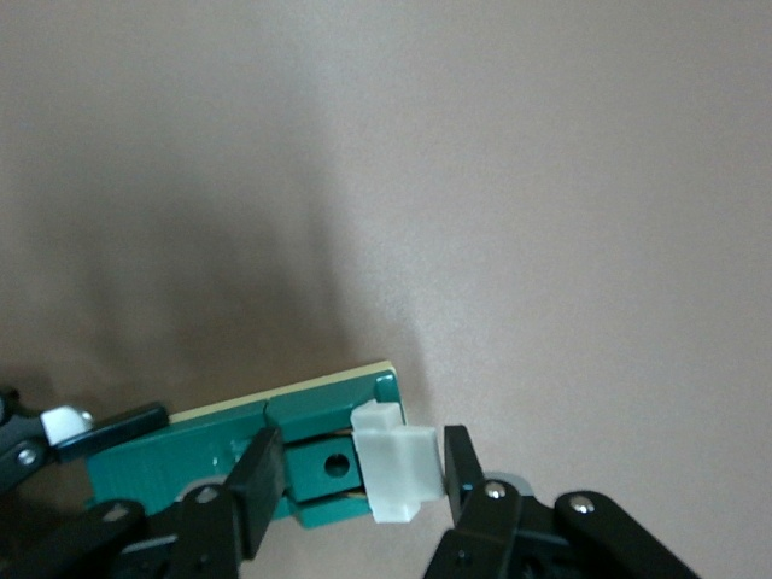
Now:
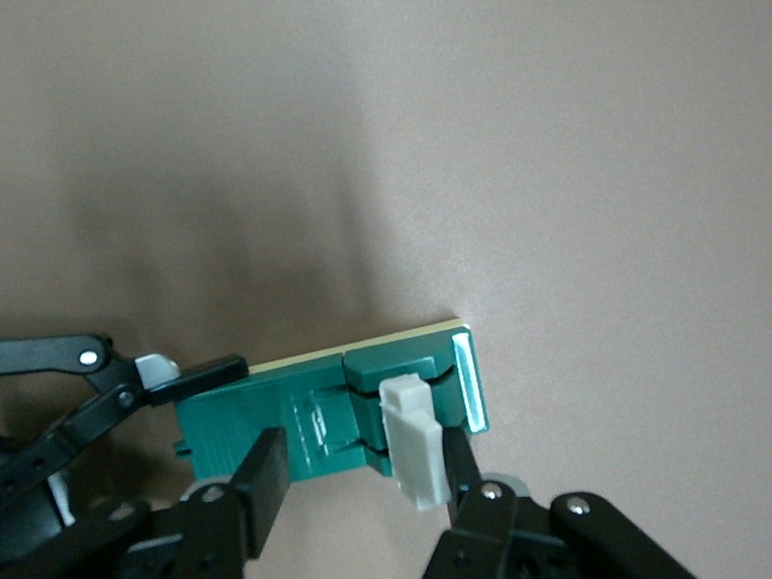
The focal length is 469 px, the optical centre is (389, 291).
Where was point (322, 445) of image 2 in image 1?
hidden
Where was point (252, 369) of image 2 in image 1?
[173, 418]
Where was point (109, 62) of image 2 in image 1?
[23, 102]
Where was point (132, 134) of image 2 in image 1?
[48, 176]
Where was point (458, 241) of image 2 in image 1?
[387, 283]
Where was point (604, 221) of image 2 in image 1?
[528, 262]
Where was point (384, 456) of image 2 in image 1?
[307, 506]
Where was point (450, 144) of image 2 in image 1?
[377, 188]
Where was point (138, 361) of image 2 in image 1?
[44, 415]
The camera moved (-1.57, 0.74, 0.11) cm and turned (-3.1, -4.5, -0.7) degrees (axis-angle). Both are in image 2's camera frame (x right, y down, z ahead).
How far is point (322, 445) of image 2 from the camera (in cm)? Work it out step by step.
Same point in image 1: hidden, so can't triangulate
Estimated depth ≈ 18.2 cm
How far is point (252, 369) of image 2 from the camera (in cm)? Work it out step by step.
Same point in image 1: (173, 418)
Lens distortion: small
Corrected for the turn = (173, 418) rotated by (3.1, 4.5, 0.7) degrees = (217, 385)
Shift in x = 217 − 252 = -35 px
Pixels from centre = 217 − 389 = -172 px
Depth = (focal length × move right − pixels from centre × move ahead) ÷ shift = (469 × (-1.57) − (-172) × 0.11) ÷ (-35) = (-736.33 − (-18.92)) ÷ (-35) = -717.41 ÷ (-35) = 20.5 cm
